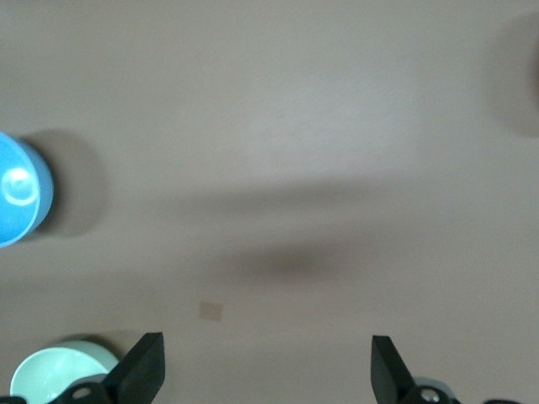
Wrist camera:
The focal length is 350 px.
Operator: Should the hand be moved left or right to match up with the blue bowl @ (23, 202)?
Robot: Left
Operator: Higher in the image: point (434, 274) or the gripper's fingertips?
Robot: Point (434, 274)
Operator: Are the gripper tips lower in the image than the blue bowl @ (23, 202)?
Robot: Yes
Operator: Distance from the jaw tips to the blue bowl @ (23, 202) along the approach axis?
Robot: 27.8 centimeters
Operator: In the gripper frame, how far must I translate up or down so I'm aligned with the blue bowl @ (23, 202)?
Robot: 4.2 centimeters up
